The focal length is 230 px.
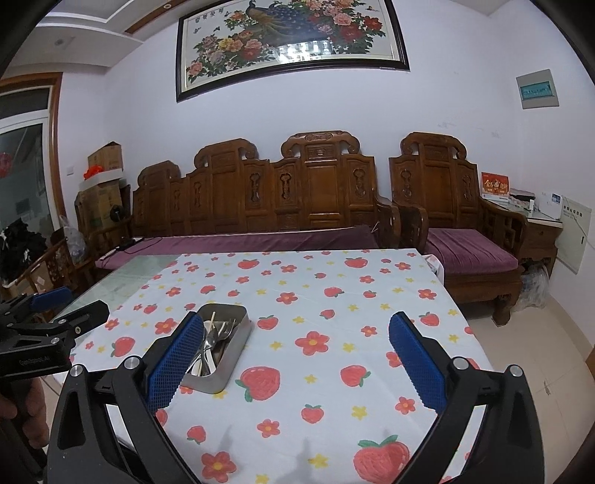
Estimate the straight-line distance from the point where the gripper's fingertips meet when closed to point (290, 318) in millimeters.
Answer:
420

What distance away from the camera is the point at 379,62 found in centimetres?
110.1

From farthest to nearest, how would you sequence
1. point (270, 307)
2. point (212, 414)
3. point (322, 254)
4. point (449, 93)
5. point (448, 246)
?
point (449, 93), point (448, 246), point (322, 254), point (270, 307), point (212, 414)

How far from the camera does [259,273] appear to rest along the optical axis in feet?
2.468

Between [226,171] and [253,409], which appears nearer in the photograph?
[253,409]

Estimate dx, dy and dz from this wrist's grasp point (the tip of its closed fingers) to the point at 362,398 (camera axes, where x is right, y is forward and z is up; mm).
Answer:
(106, 178, -205)

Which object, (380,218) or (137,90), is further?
(137,90)

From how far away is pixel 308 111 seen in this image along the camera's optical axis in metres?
1.350

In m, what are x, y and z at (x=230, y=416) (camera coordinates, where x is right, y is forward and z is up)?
(-0.106, 0.291, -0.269)

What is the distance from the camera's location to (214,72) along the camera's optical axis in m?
1.294

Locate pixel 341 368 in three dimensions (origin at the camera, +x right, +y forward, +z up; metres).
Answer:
(0.084, 0.377, -0.214)

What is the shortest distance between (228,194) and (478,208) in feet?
5.933

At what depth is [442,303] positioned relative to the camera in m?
0.495

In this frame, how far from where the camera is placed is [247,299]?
0.619 meters

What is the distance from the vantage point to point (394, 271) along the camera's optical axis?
684mm

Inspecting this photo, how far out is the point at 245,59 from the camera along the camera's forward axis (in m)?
1.231

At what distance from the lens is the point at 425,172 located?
1292 millimetres

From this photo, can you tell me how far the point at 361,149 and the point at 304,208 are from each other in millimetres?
563

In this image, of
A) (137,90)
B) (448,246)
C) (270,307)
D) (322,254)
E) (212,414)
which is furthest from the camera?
(137,90)

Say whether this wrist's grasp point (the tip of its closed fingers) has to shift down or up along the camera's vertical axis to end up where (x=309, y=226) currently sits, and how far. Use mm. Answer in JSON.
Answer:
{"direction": "up", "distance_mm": 198}

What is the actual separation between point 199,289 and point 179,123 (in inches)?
62.46

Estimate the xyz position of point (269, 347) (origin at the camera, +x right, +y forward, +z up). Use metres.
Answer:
(-0.056, 0.444, -0.200)

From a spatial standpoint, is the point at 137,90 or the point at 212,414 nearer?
the point at 212,414

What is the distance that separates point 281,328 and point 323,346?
110 millimetres

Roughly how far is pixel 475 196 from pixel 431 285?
1.185 m

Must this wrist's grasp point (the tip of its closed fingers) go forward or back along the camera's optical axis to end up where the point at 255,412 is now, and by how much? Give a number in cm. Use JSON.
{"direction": "forward", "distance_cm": 17.1}

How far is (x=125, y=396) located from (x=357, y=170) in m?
1.527
